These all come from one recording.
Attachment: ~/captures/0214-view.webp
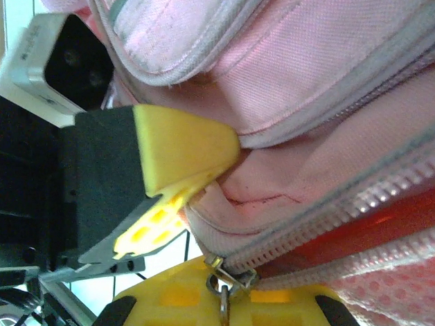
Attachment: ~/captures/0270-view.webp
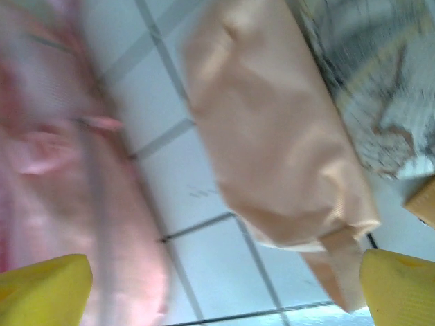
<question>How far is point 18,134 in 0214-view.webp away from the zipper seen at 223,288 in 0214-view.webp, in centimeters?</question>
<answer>I get 9.6 cm.</answer>
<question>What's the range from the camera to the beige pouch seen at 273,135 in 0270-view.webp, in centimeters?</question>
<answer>Somewhere near 21.4 cm.</answer>
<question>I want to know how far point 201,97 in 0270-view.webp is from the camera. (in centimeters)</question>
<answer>It's roughly 25.5 cm from the lens.</answer>
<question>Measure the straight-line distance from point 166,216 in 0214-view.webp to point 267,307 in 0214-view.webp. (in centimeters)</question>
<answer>Estimated: 6.0 cm.</answer>
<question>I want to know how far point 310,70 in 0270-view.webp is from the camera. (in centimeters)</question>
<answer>Maybe 19.3 cm.</answer>
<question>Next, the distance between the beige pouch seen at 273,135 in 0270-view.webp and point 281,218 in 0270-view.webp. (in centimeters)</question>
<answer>Looks like 6.4 cm.</answer>
